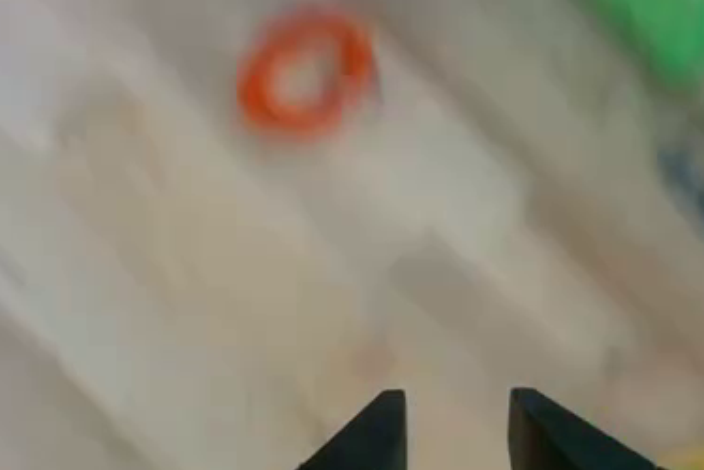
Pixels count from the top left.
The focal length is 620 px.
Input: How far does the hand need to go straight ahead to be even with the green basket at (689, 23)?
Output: 7.8 in
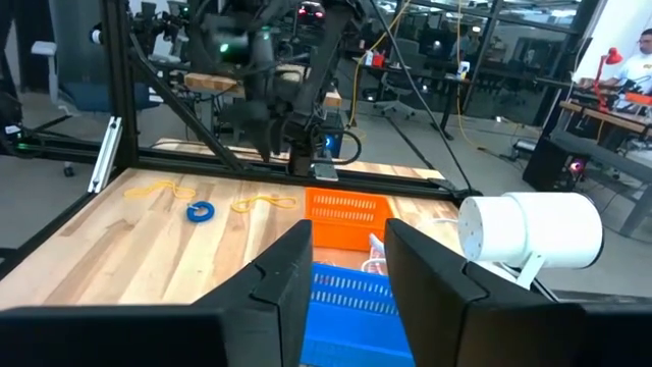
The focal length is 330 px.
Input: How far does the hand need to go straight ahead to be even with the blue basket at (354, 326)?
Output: 8.9 in
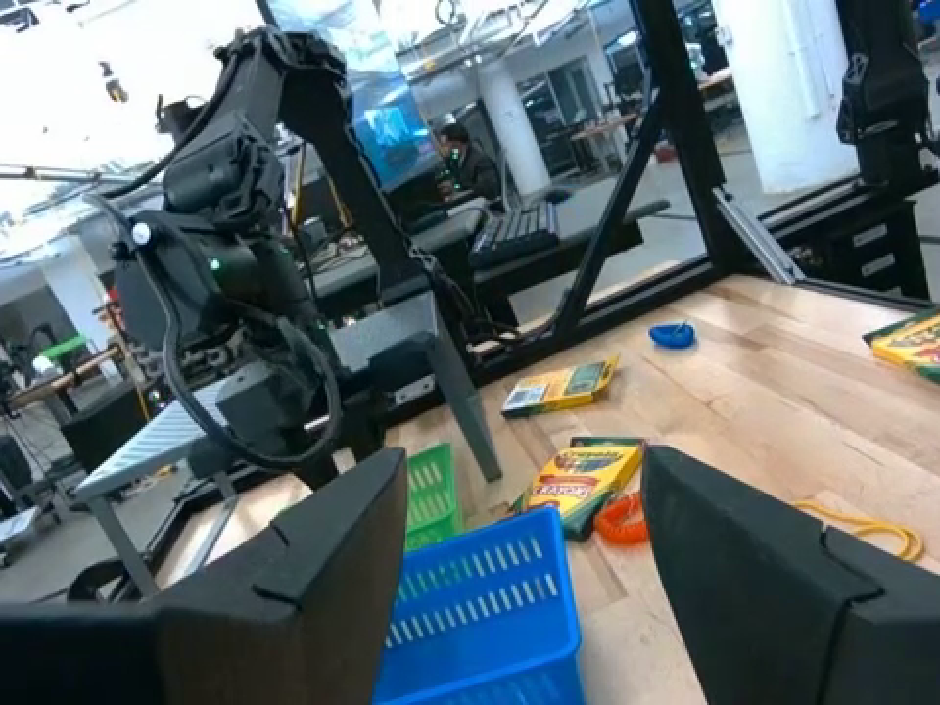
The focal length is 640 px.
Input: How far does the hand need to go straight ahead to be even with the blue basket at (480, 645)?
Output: 7.2 in
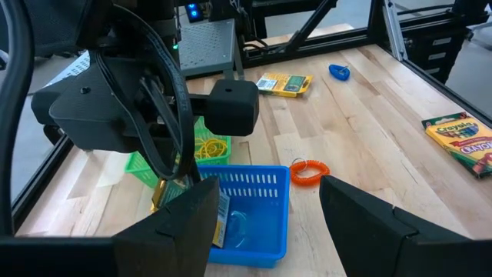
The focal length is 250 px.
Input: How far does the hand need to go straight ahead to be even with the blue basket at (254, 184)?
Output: 7.4 in
